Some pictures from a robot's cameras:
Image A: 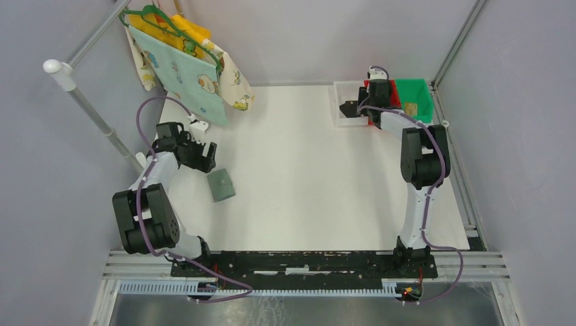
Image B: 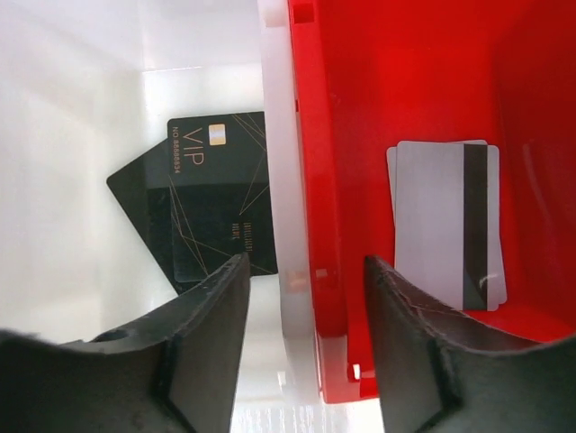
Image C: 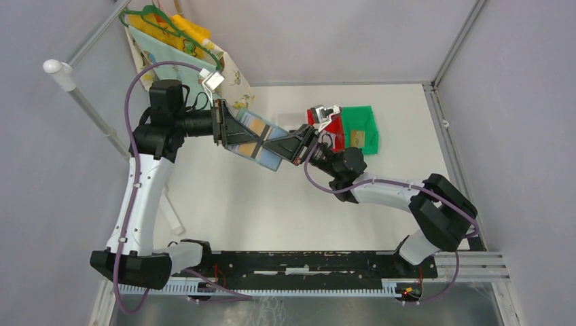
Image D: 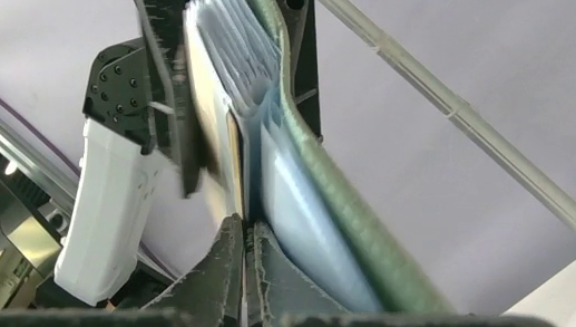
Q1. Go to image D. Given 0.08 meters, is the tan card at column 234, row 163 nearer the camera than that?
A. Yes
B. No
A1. B

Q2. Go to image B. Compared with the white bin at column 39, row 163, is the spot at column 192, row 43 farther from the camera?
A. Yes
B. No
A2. A

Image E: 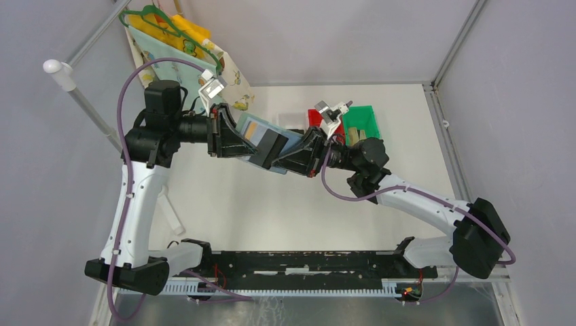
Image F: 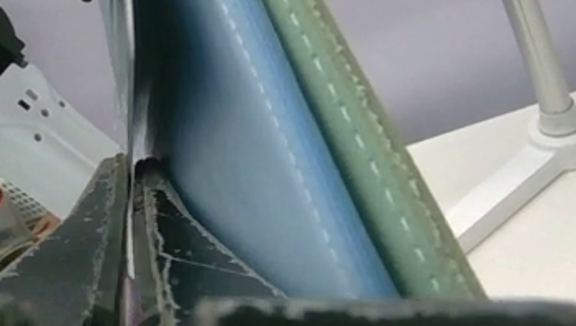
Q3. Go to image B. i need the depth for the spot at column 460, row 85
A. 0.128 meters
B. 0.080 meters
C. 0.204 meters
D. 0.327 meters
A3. C

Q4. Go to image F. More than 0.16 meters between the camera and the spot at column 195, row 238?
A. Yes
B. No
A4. B

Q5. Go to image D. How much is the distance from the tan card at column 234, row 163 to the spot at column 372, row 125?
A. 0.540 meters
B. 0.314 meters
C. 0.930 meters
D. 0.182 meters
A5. A

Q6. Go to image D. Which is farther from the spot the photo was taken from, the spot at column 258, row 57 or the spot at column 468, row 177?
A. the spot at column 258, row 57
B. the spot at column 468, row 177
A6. B

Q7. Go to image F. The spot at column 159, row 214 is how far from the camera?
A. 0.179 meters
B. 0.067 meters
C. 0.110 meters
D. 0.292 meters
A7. C

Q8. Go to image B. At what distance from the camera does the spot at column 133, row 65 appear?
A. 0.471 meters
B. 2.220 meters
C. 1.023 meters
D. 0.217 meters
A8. D

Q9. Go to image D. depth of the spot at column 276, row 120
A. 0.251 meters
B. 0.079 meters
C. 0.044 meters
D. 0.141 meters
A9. D

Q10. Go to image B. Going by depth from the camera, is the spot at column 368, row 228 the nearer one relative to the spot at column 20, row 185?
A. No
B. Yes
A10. A

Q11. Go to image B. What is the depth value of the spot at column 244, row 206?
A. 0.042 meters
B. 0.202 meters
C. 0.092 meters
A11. B

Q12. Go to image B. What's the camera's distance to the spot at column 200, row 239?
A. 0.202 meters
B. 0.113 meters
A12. A

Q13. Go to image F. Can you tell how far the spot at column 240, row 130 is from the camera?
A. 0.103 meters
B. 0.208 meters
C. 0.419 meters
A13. A

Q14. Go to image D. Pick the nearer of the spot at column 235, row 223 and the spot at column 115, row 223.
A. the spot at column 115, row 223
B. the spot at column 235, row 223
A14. B

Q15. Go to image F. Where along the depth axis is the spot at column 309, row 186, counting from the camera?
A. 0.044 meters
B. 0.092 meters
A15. B

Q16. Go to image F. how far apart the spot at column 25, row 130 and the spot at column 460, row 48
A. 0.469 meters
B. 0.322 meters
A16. A

